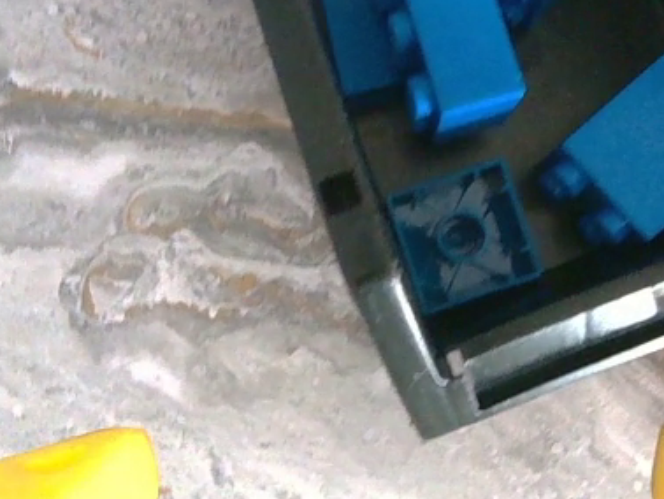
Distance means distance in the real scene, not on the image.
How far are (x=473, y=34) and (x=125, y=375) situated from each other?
5.28 inches

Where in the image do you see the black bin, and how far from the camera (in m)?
(269, 11), 0.124 m

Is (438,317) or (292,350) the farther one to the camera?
(292,350)

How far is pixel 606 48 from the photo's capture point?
192 mm

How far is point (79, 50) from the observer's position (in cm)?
21.0

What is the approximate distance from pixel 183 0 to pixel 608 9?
0.417 feet

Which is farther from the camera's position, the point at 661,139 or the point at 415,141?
the point at 415,141

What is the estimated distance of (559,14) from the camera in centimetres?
19.4

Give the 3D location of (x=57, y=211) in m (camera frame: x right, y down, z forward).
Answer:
(-0.080, -0.011, 0.208)

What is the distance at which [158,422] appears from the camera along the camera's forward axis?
0.663 ft

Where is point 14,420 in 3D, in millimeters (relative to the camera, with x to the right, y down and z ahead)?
(-89, 48, 206)

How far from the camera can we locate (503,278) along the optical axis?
0.172 metres

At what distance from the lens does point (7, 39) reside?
212 millimetres

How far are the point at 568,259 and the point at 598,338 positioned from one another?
3.6 cm

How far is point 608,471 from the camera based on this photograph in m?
0.190

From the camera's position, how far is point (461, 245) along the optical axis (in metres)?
0.174

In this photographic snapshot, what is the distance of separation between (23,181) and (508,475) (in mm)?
163
